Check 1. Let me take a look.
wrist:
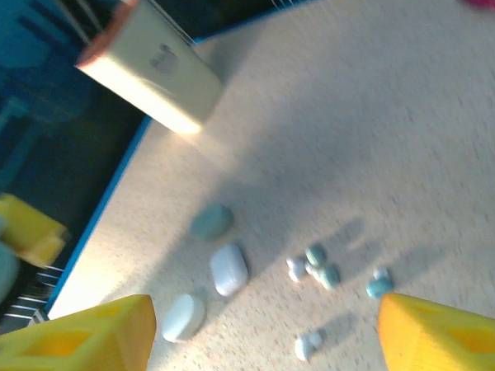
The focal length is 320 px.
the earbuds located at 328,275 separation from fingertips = 22.5 centimeters.
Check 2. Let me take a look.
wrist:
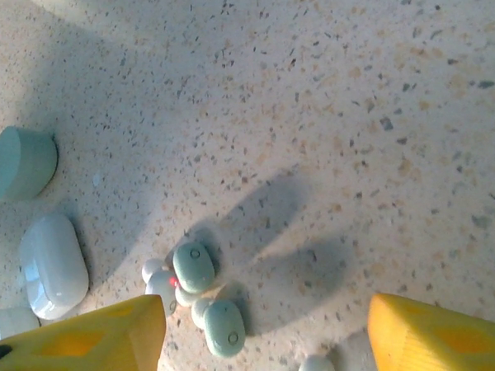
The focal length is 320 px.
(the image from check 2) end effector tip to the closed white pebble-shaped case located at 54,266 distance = 14.7 centimeters.
